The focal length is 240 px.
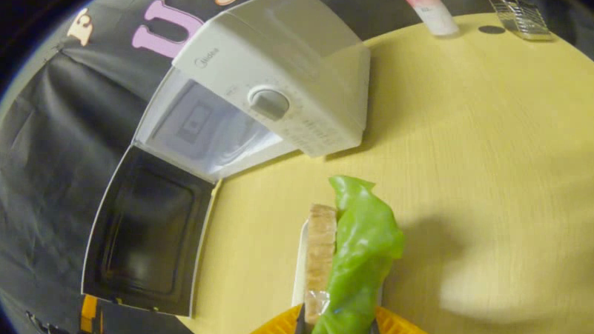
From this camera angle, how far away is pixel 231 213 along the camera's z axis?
1.429 ft

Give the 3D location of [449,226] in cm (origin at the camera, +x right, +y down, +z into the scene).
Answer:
(12.8, 5.3, 16.4)

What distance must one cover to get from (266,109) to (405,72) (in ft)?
0.83

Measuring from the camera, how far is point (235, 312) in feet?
0.93

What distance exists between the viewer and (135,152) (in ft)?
1.35

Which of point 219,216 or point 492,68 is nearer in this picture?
point 492,68

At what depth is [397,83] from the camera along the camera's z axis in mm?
333

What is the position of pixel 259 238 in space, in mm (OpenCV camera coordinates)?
(-59, 117, 335)

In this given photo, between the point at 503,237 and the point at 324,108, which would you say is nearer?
the point at 503,237

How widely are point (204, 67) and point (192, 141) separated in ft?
1.00

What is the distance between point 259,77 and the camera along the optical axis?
21.1cm

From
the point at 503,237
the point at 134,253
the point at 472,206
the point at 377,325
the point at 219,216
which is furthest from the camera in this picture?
the point at 219,216

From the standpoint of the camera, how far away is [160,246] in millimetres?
389

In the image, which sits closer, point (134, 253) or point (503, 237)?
point (503, 237)

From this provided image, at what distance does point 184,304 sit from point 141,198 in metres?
0.25

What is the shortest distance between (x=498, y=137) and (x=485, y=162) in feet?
0.13

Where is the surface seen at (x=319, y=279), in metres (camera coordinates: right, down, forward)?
(0.011, 0.069, 0.115)

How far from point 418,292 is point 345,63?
1.084 feet

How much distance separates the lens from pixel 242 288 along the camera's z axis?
0.984 feet

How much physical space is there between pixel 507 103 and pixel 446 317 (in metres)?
0.26

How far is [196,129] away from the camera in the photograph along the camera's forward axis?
1.467 feet

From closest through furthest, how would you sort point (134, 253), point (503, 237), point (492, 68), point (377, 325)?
point (377, 325)
point (503, 237)
point (492, 68)
point (134, 253)

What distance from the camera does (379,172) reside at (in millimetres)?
254
